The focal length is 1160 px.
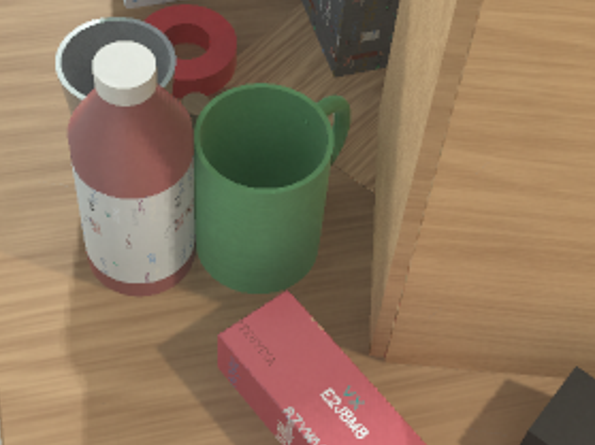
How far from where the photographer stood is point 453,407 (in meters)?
0.648

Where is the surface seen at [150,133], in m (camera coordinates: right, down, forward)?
(-0.072, -0.044, 0.573)

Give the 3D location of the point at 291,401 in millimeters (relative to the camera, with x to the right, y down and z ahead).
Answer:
(-3, 93, 601)

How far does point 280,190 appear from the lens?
0.599 m

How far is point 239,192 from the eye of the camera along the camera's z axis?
60.0 centimetres

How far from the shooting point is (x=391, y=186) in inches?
24.46

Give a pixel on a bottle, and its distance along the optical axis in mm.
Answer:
(133, 175), 580 mm

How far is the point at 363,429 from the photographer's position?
0.595 m

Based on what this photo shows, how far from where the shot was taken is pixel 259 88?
0.637m

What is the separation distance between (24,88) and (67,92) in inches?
4.91

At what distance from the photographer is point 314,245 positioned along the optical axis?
0.674 meters

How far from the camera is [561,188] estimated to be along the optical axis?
512mm
